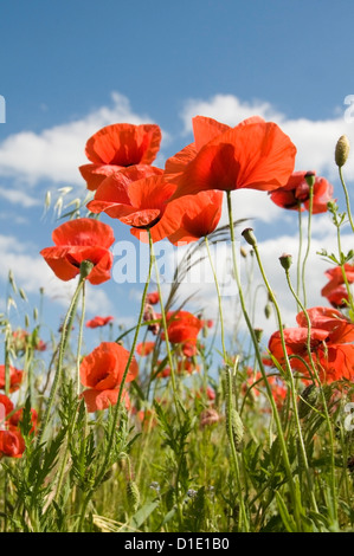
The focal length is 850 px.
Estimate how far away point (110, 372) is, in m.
0.66
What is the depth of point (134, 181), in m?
0.54
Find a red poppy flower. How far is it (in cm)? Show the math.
Position in the image: (232, 157)
Endpoints: (165, 168), (295, 149)
Size in the image = √((295 - 165)² + (168 - 149)²) = 131 px
Actual size ≈ 7.5 cm
Depth = focal length · actual size / size in the image = 850 · 7.5 / 131 = 48.7 cm
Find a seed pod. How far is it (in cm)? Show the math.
Position in the image: (236, 427)
Endpoints: (233, 408), (238, 446)
Size in the image = √((238 - 233)² + (446 - 408)²) = 38 px
Actual size ≈ 2.3 cm
Depth = focal length · actual size / size in the image = 850 · 2.3 / 38 = 51.4 cm
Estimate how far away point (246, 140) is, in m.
0.48
